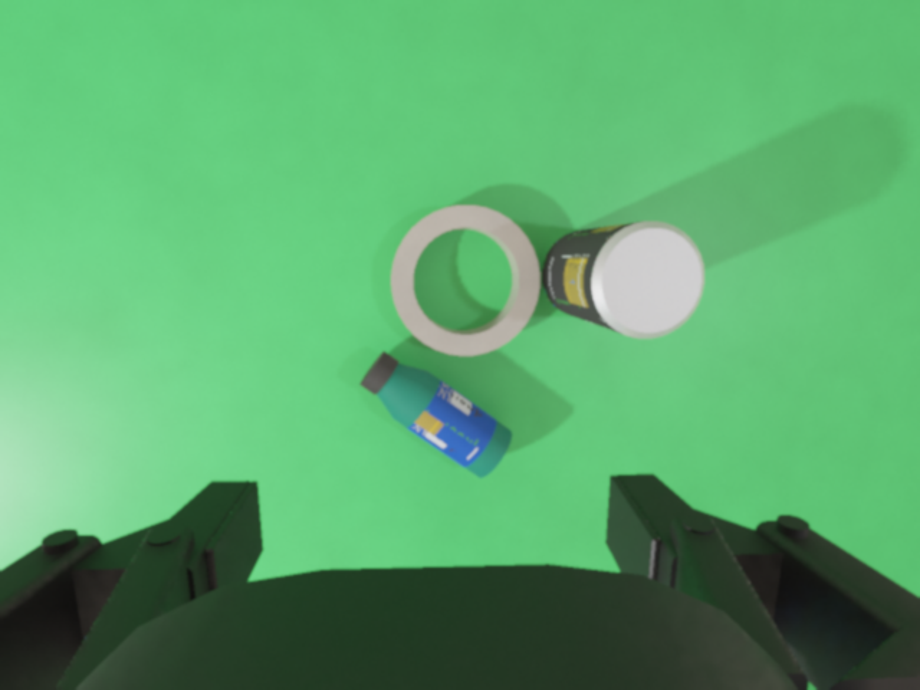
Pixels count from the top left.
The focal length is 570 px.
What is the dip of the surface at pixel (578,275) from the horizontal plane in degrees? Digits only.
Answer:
90
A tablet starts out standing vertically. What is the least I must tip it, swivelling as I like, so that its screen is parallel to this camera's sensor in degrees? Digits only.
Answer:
79
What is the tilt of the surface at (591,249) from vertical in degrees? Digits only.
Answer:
0
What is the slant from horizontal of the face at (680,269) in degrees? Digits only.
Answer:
0
